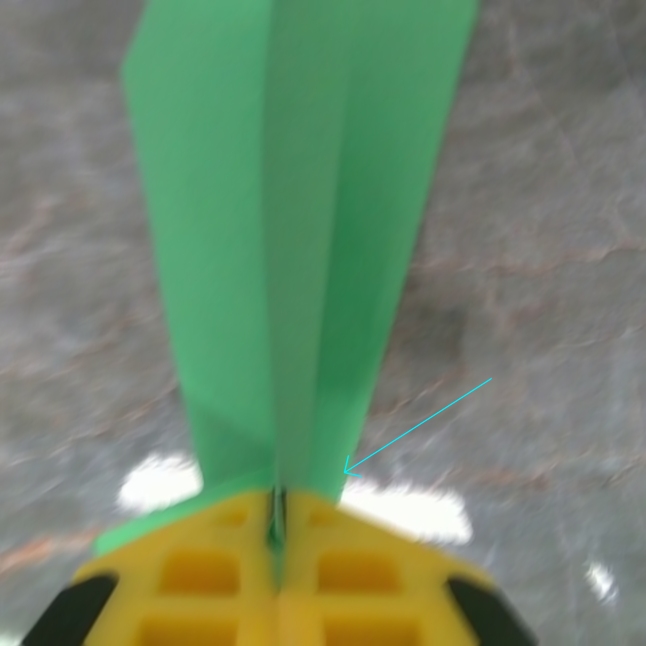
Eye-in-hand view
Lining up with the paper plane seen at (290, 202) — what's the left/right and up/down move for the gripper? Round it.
0 centimetres to the right, then 4 centimetres up
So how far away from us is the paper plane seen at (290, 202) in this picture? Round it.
13 centimetres
